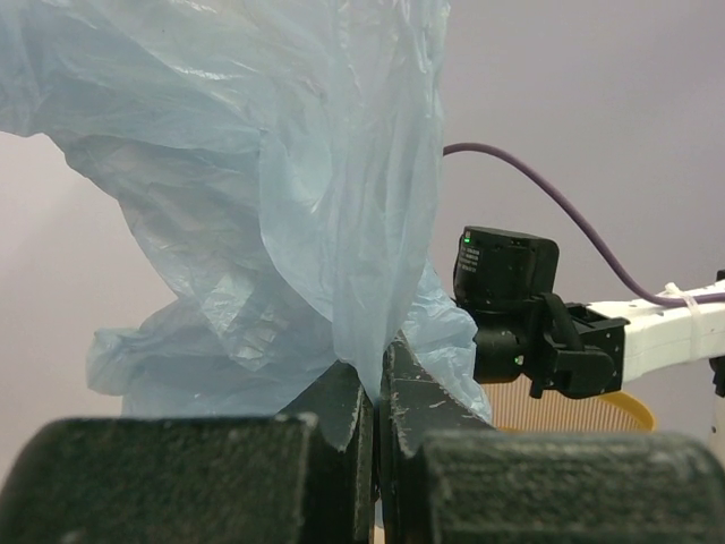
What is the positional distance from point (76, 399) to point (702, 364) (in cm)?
93.8

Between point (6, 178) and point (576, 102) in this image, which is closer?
point (6, 178)

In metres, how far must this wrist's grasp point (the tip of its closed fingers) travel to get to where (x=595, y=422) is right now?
0.544

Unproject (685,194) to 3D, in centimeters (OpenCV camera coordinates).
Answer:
(47.9, -11.5, 70.1)

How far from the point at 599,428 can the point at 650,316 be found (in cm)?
24.4

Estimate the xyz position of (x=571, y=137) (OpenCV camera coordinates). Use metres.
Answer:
(0.327, -0.210, 0.750)

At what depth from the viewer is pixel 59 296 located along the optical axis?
654 millimetres

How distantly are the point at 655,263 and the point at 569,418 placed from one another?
0.990 feet

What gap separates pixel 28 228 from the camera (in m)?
0.613

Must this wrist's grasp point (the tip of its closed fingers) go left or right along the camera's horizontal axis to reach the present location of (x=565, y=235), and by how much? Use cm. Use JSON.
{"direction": "right", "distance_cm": 32.7}

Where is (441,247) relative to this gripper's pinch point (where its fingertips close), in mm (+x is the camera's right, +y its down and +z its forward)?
(138, -63, 734)

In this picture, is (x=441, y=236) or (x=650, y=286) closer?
(x=650, y=286)

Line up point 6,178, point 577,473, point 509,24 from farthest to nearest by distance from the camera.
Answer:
point 509,24 > point 6,178 > point 577,473

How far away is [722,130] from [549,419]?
1.562 feet

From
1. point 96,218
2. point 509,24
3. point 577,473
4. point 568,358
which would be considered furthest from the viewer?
point 509,24

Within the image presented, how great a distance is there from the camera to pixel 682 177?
2.293ft

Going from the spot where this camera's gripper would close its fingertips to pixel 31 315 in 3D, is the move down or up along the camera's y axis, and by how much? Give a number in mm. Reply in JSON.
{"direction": "down", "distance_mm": 35}

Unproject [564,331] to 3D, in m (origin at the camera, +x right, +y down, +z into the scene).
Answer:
(0.153, 0.045, 0.362)

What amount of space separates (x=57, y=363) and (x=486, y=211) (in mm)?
681

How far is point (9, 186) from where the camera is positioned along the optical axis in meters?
0.589

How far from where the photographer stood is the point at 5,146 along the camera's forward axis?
584 millimetres

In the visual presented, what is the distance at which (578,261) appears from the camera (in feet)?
2.565

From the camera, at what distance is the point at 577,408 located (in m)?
0.605

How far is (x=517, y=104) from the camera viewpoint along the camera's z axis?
30.41 inches

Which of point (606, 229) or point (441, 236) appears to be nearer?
point (606, 229)

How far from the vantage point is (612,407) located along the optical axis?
56.8 centimetres

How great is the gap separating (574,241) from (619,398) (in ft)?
0.972
